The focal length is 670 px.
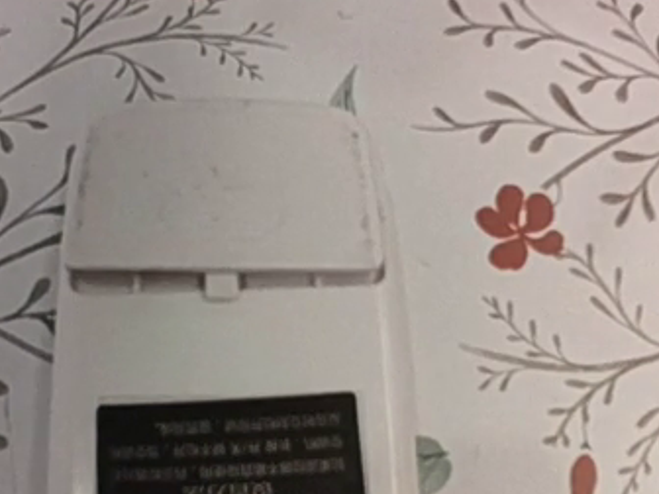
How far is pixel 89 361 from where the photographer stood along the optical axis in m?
0.091

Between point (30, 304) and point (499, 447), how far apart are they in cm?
8.9

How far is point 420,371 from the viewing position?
0.115 m

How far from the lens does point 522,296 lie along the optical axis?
0.122 metres

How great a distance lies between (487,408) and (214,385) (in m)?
0.049

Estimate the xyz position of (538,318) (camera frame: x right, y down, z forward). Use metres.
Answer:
(0.039, 0.013, 0.120)

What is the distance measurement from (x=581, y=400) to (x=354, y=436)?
4.8 centimetres

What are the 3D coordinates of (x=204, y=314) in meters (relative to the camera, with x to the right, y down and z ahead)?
(-0.018, 0.010, 0.096)

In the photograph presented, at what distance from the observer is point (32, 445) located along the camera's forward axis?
0.341 feet

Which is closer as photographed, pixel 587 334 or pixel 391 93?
pixel 587 334

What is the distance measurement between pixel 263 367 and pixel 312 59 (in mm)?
78

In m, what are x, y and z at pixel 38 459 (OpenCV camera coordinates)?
(-0.049, 0.037, 0.103)

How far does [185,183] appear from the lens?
10.3 centimetres

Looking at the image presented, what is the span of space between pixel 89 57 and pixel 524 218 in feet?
0.332

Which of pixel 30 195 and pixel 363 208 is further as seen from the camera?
pixel 30 195

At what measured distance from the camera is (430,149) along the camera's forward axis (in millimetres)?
135

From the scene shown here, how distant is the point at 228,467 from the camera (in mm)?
86

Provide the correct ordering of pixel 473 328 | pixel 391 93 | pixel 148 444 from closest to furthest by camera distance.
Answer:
pixel 148 444, pixel 473 328, pixel 391 93

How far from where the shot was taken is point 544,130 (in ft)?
0.457

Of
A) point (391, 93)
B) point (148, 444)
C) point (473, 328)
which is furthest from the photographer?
point (391, 93)

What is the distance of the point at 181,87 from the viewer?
13.9 cm

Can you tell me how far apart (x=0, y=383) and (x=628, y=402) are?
11.5 centimetres

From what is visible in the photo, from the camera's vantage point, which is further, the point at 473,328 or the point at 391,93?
the point at 391,93
